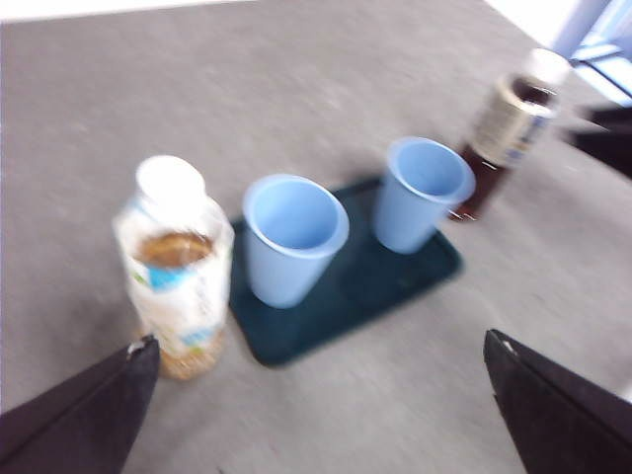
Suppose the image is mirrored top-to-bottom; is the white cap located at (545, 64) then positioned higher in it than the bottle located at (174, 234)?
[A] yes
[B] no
B
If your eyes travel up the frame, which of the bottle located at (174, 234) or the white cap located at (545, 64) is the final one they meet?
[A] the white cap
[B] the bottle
A
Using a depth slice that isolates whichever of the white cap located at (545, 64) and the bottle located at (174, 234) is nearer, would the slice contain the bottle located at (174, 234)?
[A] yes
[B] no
A
